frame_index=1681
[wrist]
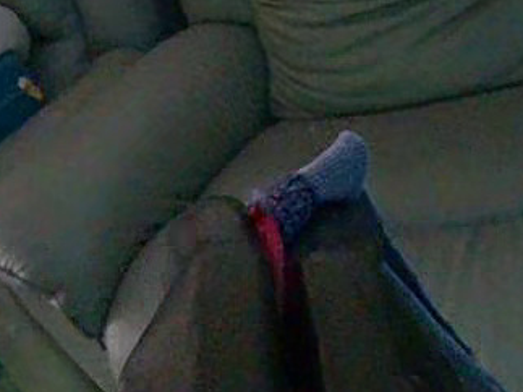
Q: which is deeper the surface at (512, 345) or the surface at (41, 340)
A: The surface at (41, 340)
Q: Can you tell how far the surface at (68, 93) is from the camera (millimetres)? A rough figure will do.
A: 1032 mm
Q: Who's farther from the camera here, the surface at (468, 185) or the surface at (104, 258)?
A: The surface at (104, 258)
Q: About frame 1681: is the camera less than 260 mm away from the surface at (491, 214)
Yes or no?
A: No
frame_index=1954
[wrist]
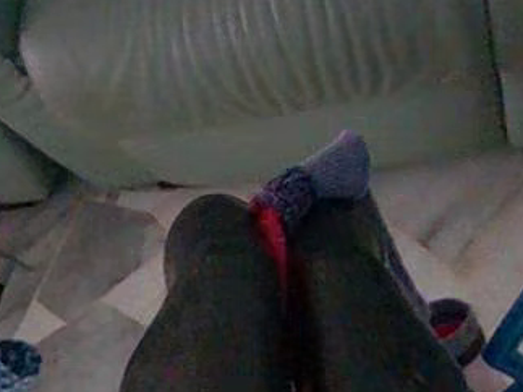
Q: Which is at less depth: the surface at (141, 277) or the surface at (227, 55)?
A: The surface at (227, 55)
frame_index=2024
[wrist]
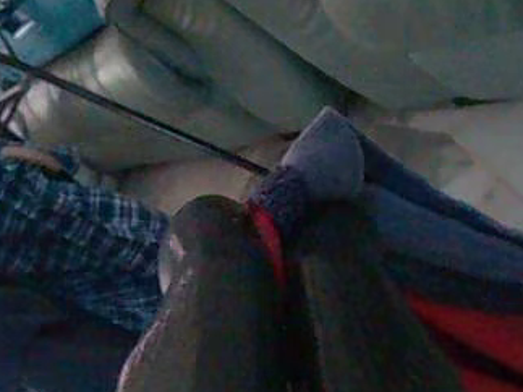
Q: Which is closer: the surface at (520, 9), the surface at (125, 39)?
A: The surface at (520, 9)
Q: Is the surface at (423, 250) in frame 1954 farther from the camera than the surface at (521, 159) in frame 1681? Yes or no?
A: Yes
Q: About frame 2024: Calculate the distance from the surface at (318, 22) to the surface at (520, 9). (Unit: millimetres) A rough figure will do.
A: 265 mm
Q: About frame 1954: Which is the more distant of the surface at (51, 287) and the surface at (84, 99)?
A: The surface at (51, 287)
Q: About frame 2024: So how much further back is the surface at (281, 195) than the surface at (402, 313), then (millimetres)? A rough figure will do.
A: 21 mm
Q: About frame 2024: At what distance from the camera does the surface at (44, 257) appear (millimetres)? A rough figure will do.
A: 464 mm
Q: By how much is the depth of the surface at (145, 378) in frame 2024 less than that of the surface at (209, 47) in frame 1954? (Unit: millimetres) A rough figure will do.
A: 619 mm
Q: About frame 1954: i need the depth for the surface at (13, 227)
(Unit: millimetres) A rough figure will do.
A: 1111 mm
